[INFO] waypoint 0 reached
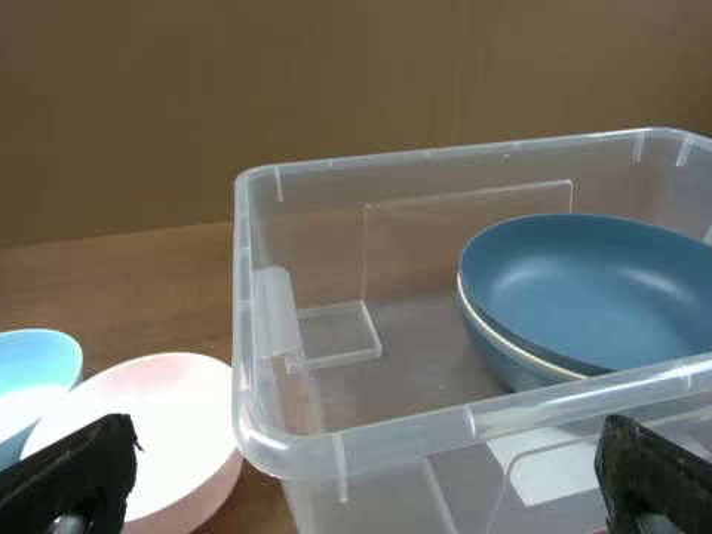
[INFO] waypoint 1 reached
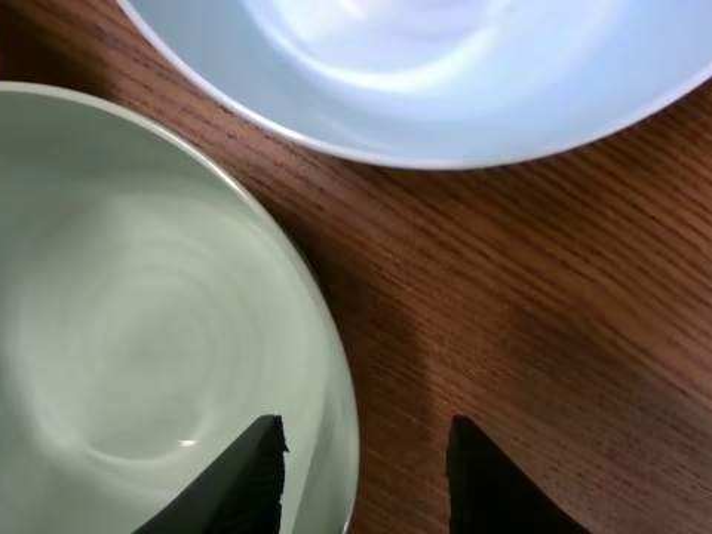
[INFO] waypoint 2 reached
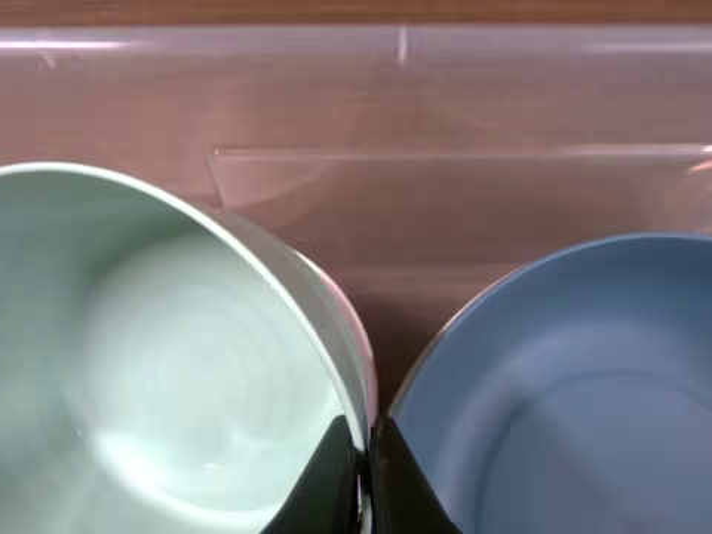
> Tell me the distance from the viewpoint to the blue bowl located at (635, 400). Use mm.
About 194 mm.
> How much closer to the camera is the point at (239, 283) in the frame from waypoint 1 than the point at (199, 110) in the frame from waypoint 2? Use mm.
138 mm.
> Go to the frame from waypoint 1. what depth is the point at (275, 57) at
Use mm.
About 112 mm.
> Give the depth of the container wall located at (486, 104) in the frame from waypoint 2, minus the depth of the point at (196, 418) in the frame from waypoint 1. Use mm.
127 mm.
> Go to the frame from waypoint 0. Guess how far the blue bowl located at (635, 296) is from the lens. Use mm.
About 373 mm.
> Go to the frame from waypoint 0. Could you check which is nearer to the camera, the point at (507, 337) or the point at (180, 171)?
The point at (507, 337).
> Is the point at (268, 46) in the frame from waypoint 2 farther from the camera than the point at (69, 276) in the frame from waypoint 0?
No.
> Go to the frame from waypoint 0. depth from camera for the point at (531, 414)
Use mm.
About 152 mm.
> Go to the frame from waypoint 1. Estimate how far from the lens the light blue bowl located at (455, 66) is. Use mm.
About 112 mm.
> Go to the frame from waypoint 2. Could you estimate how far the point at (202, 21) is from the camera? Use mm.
About 284 mm.
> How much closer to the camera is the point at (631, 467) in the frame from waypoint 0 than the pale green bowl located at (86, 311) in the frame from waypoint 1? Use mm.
53 mm.
